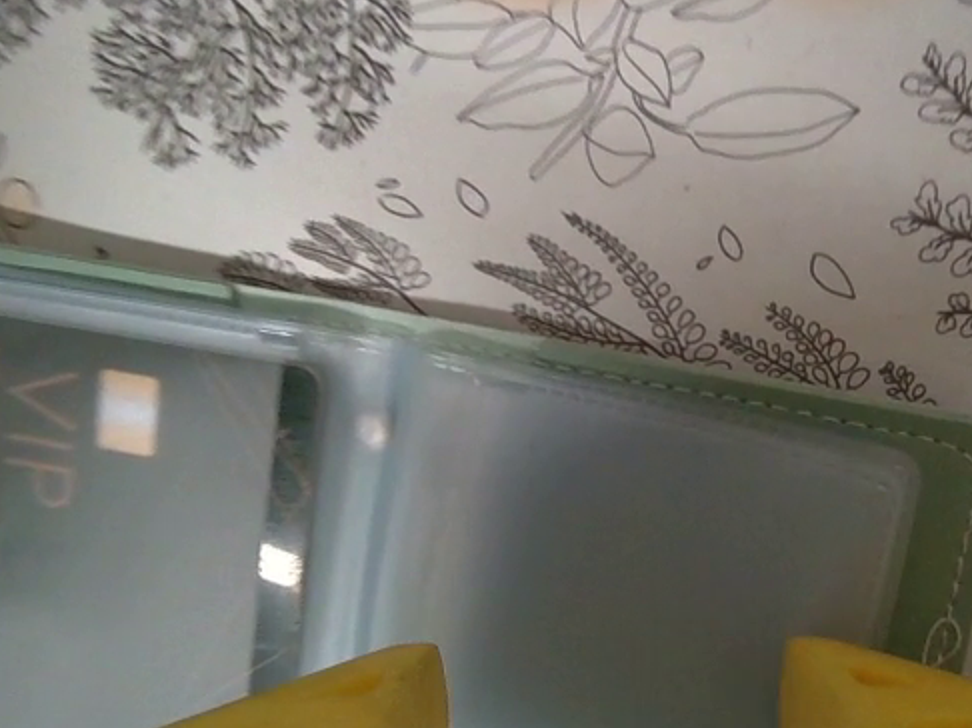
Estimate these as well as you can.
To line up with the thin credit card located at (139,471), the gripper must shift left.
The gripper's remaining advance to be level with the thin credit card located at (139,471) is 0.8 inches.
